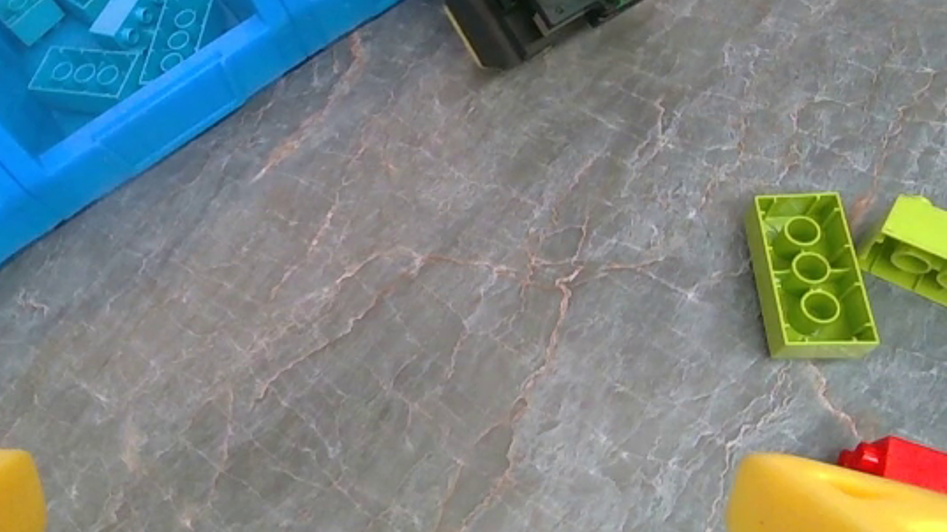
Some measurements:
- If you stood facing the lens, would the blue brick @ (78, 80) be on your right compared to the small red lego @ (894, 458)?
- Yes.
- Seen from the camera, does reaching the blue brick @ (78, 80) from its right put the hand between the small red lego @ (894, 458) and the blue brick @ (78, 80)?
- Yes.
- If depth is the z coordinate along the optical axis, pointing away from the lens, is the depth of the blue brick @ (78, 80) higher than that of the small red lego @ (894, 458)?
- Yes.
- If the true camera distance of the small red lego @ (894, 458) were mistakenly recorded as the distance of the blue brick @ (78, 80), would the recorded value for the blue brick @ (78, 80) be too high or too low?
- Too low.
